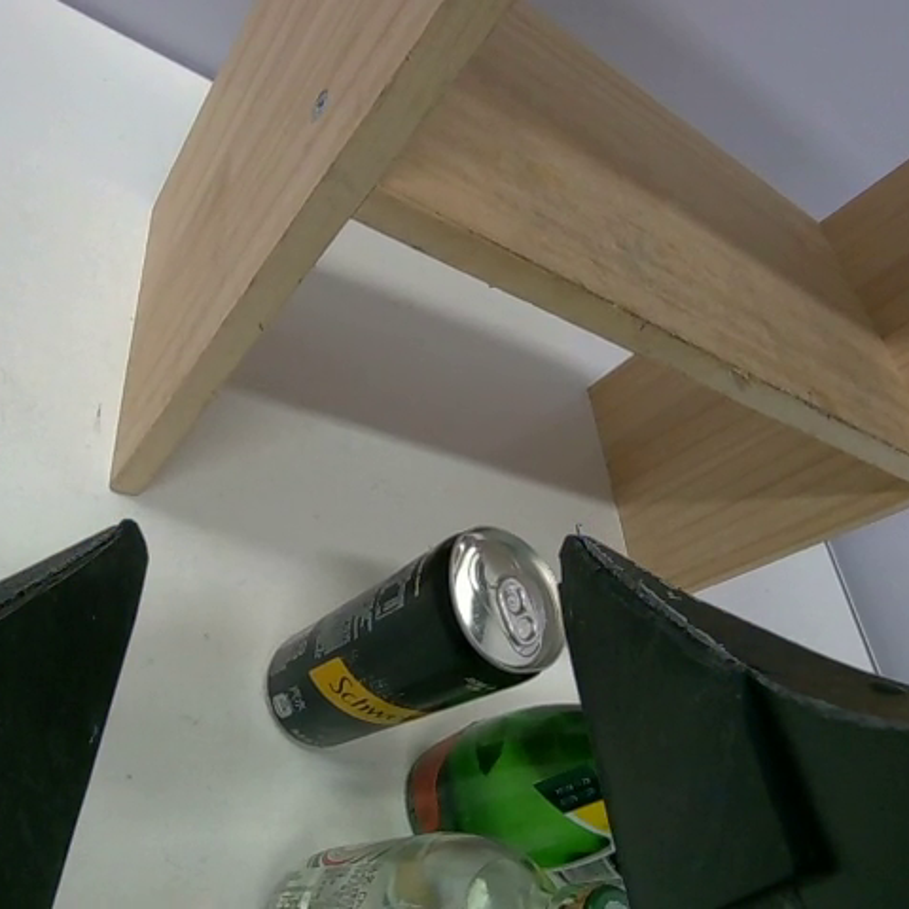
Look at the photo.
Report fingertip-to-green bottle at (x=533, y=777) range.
Looks like 20.7 centimeters.

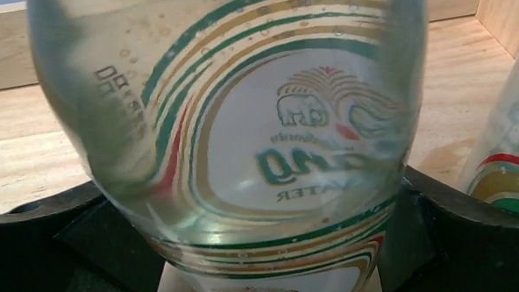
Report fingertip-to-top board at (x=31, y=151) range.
Looks like 14.2 centimeters.

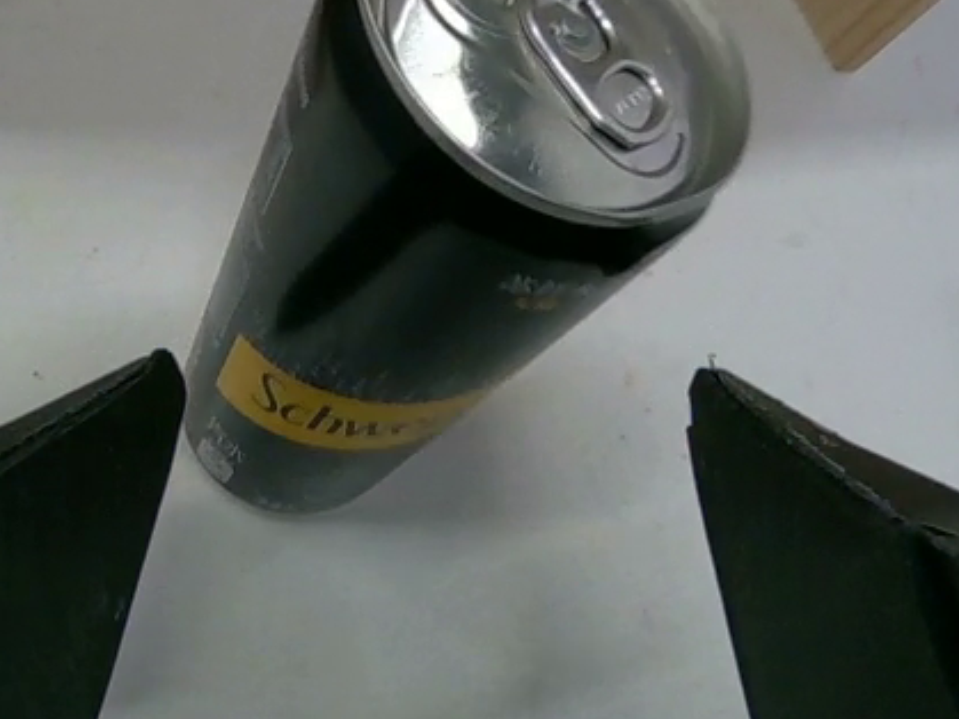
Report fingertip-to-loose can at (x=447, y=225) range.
Looks like 5.4 centimeters.

